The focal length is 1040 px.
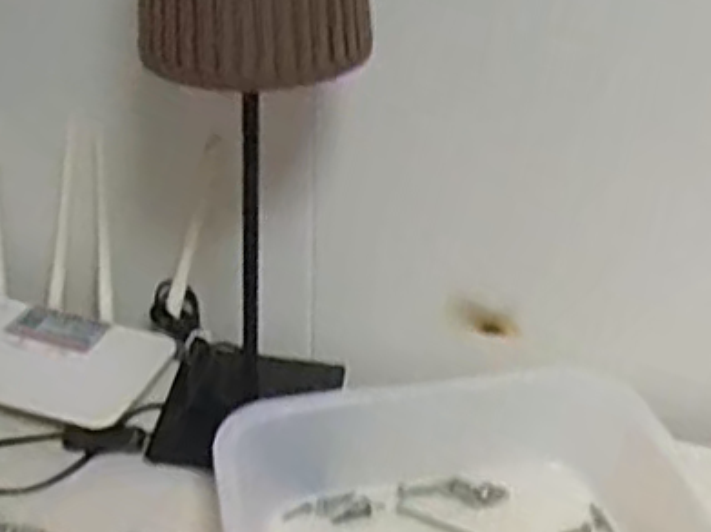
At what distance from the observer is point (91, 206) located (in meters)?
0.82

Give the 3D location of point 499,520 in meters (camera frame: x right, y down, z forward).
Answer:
(0.091, 0.163, 0.719)

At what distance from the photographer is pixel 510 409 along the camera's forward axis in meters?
0.74

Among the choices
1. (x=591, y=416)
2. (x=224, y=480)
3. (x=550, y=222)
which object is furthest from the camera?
(x=550, y=222)

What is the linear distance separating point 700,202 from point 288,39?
378 mm

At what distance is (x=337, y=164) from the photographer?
77.9 centimetres

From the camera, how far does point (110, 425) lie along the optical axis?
2.435 feet

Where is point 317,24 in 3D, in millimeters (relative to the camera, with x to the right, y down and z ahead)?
(-21, -134, 566)

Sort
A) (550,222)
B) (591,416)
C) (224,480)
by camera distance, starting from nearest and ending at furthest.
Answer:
(224,480)
(591,416)
(550,222)

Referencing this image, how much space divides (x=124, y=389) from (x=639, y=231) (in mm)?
399

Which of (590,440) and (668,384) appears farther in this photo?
(668,384)

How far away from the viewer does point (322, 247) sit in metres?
0.81

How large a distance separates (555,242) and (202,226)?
268mm

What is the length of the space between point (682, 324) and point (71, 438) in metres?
0.45

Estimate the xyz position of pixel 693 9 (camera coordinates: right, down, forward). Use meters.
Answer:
(0.240, -0.184, 0.752)

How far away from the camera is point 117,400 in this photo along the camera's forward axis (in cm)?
75.6

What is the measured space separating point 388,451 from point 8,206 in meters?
0.36

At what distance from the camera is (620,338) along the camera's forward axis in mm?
816

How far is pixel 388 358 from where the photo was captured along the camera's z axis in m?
0.84

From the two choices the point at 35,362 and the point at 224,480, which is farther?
the point at 35,362

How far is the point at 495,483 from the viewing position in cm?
73.0

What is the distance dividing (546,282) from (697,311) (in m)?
0.11

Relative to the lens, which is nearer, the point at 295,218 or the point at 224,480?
the point at 224,480
